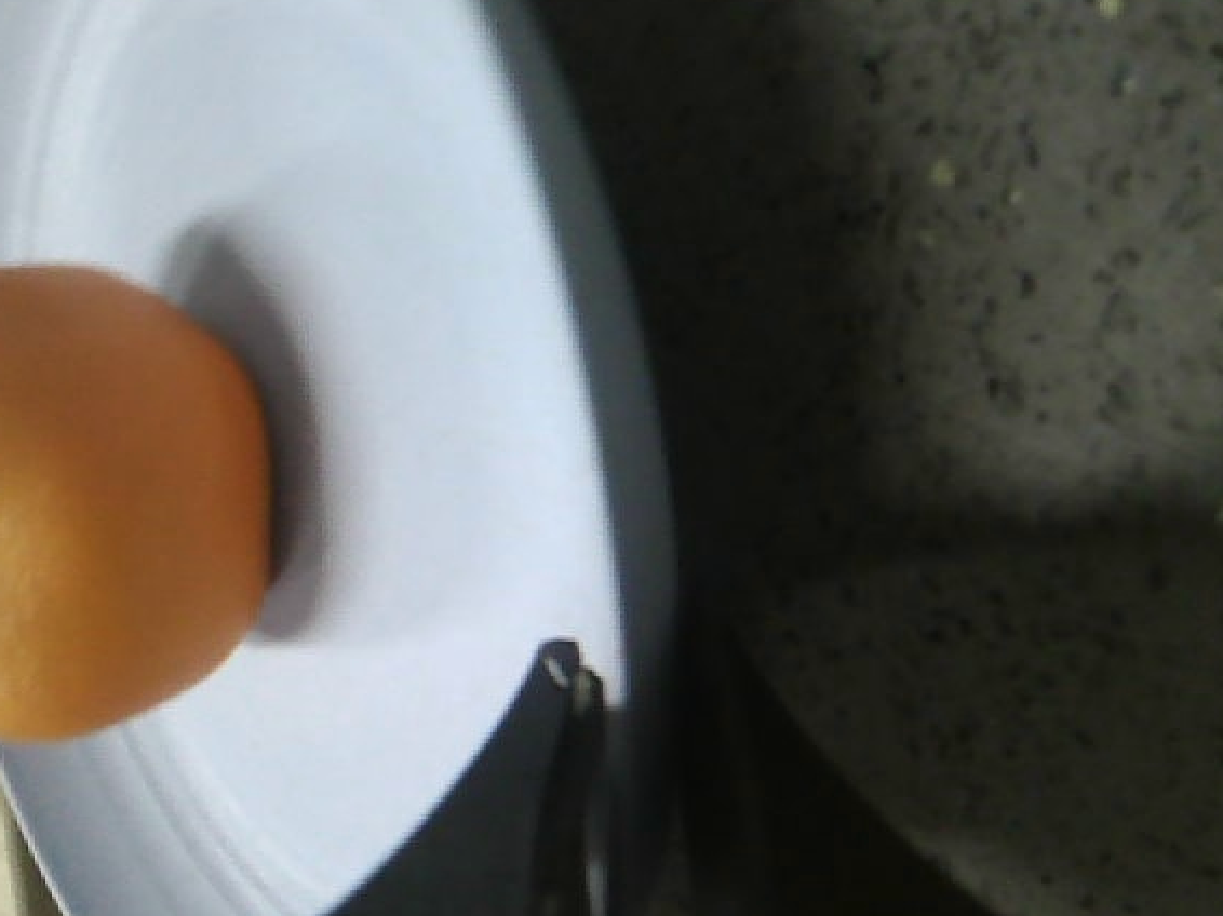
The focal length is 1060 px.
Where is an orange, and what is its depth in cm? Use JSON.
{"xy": [104, 489], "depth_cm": 14.2}
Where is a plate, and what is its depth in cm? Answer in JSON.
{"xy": [303, 137], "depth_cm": 16.1}
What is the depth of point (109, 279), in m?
0.162
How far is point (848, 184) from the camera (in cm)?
12.7
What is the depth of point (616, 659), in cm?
9.8
